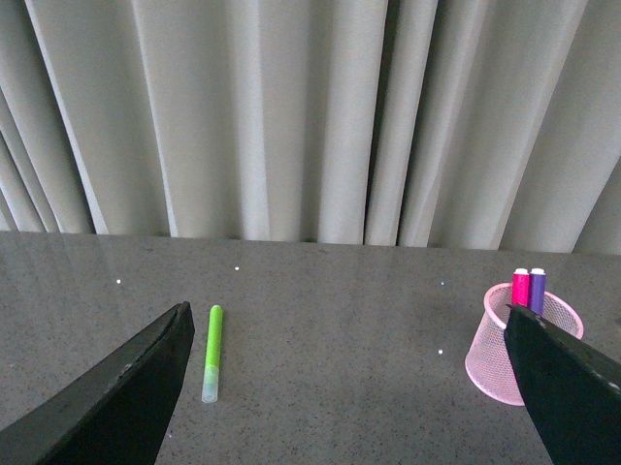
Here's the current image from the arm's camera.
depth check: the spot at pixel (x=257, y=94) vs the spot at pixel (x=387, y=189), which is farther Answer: spot at pixel (x=387, y=189)
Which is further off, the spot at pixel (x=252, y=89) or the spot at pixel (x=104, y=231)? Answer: spot at pixel (x=104, y=231)
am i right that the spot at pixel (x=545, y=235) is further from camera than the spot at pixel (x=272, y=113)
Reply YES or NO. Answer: YES
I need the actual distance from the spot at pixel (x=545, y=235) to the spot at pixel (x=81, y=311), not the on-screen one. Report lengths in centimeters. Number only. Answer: 73.7
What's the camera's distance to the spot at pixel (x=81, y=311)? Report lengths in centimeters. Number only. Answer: 49.4
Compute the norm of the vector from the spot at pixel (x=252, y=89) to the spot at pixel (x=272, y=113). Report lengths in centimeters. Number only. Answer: 4.1
